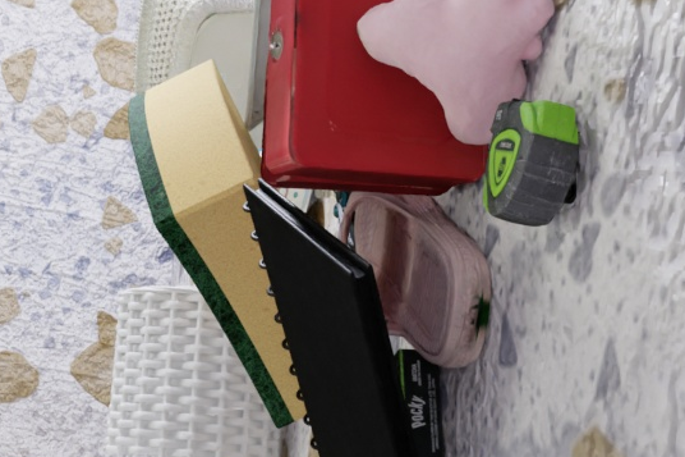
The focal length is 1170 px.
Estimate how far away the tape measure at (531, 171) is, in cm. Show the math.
Edges: (531, 101), (531, 226)
True span: about 5.9 cm
Span in pixels = 226 - 101 = 125 px
Depth = focal length * true span / span in pixels = 1170 * 5.9 / 125 = 55.2 cm
